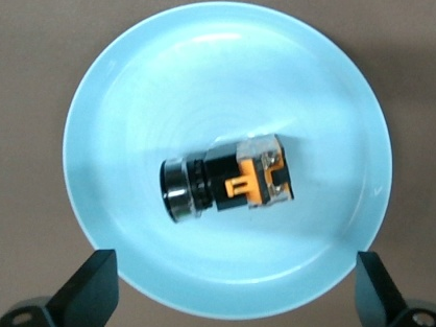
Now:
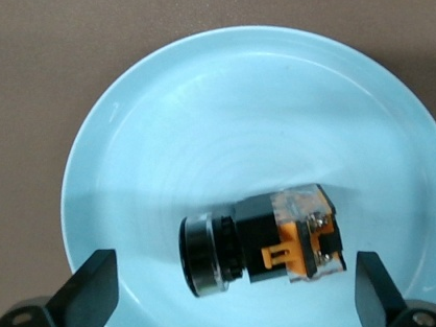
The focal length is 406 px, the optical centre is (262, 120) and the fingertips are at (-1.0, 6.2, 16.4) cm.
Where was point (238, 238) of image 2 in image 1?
[207, 174]
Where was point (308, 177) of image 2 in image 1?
[268, 128]
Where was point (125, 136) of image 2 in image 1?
[115, 95]
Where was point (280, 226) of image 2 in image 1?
[240, 163]
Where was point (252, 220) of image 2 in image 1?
[219, 160]
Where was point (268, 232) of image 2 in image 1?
[230, 168]
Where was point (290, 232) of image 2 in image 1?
[248, 168]
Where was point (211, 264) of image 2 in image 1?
[186, 196]
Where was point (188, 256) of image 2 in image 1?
[167, 190]
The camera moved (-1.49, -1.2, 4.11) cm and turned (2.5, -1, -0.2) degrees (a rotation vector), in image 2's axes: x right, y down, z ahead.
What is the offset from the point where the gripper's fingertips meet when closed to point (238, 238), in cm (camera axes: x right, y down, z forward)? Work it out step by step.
Same point in image 1: (207, 174)
Lens distortion: small
Without the rotation = (207, 174) rotated by (-2.5, 1, 0.2) degrees = (214, 192)
Shift in y = 192 - 238 = -46 px
Pixels from centre = 192 - 120 = 72 px
Depth = (focal length · move down - pixels from centre · move ahead) / shift = (406 · (-1.2) - 72 · 4.11) / (-46) = (-487.2 - 295.92) / (-46) = -783.12 / (-46) = 17.0 cm
Right of the camera = (x - centre x) · depth / focal length = (238 - 262) · 17.0 / 406 = -1.0 cm
Down from the camera = (y - centre y) · depth / focal length = (238 - 120) · 17.0 / 406 = 4.9 cm
From the fingertips = (right, down, depth) - fingertips = (-1.0, 4.9, 17.0) - (-1.0, 6.2, 16.4) = (0.0, -1.3, 0.6) cm
Would the fingertips close on that exact spot? maybe
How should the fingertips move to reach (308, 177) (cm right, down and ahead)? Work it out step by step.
Same point in image 1: (268, 128)
Lens distortion: small
Without the rotation = (268, 128) rotated by (-2.5, 1, 0.2) degrees = (275, 146)
Shift in x = 275 - 308 = -33 px
Pixels from centre = 275 - 262 = 13 px
Depth = (focal length · move right - pixels from centre · move ahead) / shift = (406 · (-1.49) - 13 · 4.11) / (-33) = (-604.94 - 53.43) / (-33) = -658.37 / (-33) = 20.0 cm
Right of the camera = (x - centre x) · depth / focal length = (308 - 262) · 20.0 / 406 = 2.3 cm
Down from the camera = (y - centre y) · depth / focal length = (177 - 120) · 20.0 / 406 = 2.8 cm
From the fingertips = (right, down, depth) - fingertips = (2.3, 2.8, 20.0) - (-1.0, 6.2, 16.4) = (3.3, -3.4, 3.6) cm
Would the fingertips close on that exact spot? no
